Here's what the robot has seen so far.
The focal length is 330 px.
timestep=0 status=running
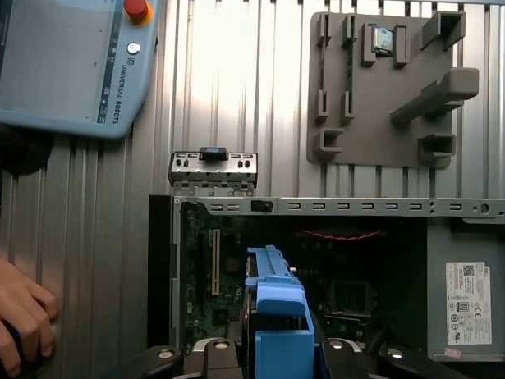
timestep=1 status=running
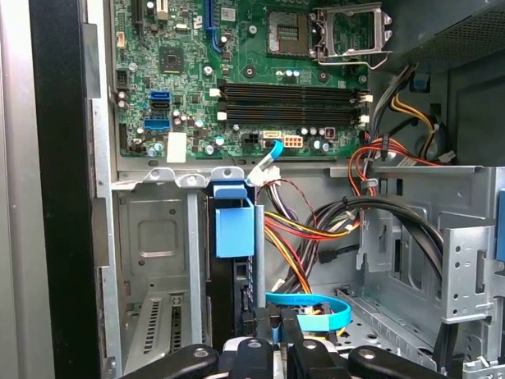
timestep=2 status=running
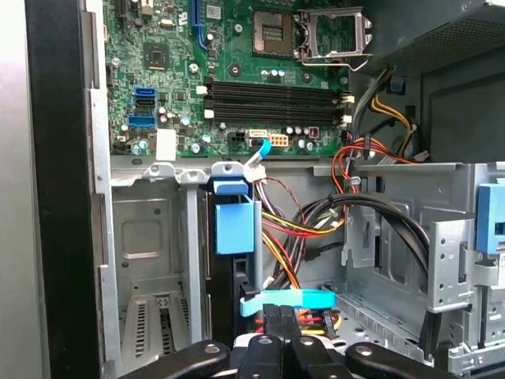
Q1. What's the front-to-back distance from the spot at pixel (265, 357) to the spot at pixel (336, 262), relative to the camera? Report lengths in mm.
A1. 267

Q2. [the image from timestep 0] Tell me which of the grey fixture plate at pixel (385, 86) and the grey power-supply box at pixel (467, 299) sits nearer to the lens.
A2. grey power-supply box

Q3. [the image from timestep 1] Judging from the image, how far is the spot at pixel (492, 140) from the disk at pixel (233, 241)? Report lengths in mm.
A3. 294

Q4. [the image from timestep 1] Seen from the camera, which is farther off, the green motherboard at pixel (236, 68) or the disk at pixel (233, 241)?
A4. green motherboard

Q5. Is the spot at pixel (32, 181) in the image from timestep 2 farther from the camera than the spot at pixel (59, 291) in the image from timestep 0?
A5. nope

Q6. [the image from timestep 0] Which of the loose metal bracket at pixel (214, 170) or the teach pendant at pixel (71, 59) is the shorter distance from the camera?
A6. loose metal bracket

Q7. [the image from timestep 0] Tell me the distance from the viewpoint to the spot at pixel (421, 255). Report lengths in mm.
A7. 314

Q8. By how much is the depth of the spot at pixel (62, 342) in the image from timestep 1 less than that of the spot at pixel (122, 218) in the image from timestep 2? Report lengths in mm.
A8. 156

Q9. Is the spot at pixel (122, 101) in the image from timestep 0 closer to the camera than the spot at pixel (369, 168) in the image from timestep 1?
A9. nope

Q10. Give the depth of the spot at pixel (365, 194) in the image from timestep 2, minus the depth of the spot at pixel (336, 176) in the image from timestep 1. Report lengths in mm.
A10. -48

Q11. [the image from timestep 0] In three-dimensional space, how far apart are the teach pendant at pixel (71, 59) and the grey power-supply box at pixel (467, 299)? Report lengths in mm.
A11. 542

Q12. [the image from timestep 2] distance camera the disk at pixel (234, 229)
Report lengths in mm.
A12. 169

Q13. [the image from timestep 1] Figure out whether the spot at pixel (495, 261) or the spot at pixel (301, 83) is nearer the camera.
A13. spot at pixel (495, 261)

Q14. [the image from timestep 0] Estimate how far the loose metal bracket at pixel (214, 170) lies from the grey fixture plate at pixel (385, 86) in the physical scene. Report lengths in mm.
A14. 296

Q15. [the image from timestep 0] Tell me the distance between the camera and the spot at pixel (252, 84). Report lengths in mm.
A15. 468

